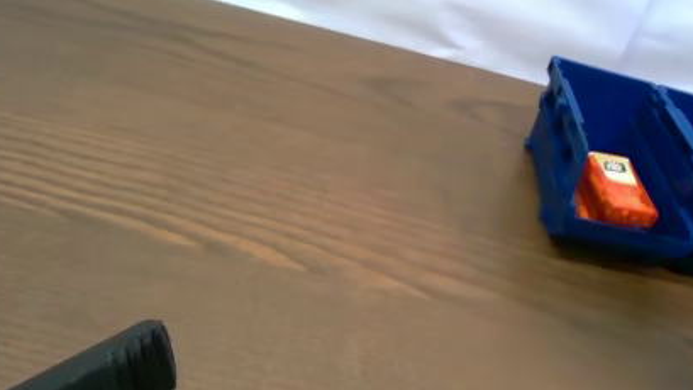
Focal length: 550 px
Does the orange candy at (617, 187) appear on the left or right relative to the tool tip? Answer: Right.
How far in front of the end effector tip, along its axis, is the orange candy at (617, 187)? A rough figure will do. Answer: 28 cm.
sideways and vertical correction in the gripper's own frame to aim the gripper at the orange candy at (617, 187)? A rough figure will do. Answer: Right by 12 cm; down by 12 cm.
